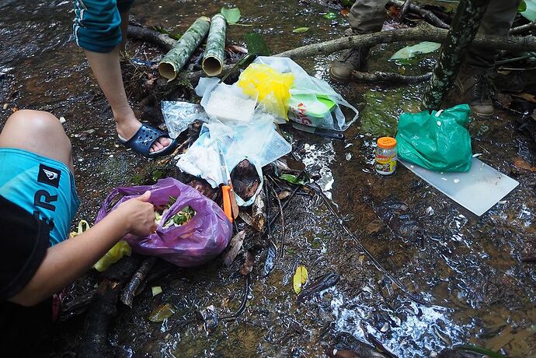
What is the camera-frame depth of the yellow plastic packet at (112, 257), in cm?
192.7
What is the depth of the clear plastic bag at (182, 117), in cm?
282.8
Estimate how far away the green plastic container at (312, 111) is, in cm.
272.7
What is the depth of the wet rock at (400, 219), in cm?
219.9
